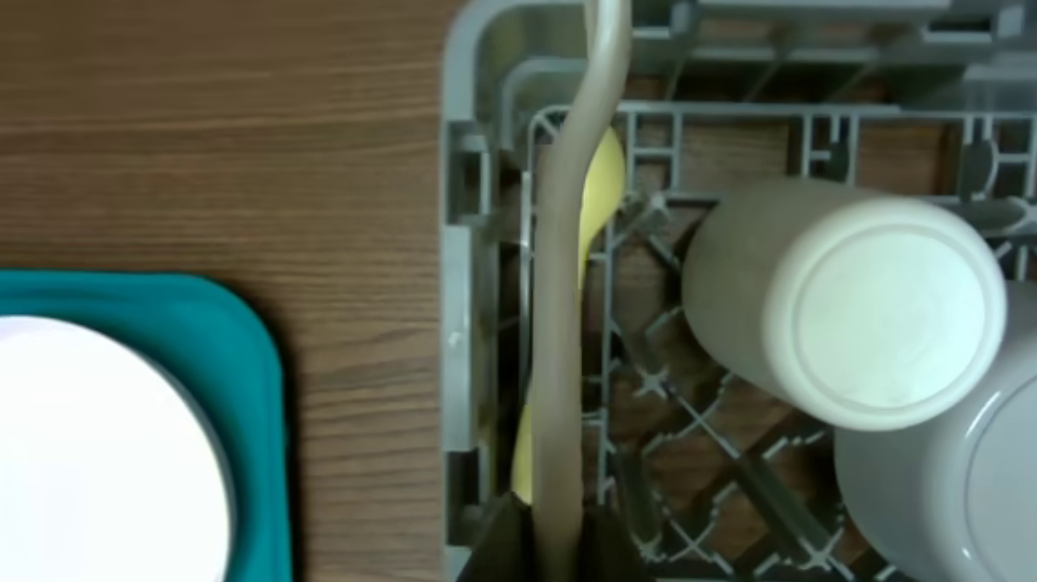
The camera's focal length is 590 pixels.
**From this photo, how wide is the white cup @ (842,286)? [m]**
approximately 0.056 m

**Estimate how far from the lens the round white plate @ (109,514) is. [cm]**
approximately 28.4 cm

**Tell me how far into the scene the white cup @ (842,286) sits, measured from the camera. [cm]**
approximately 13.8 cm

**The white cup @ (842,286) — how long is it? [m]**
approximately 0.100 m

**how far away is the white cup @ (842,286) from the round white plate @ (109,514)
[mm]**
approximately 337 mm

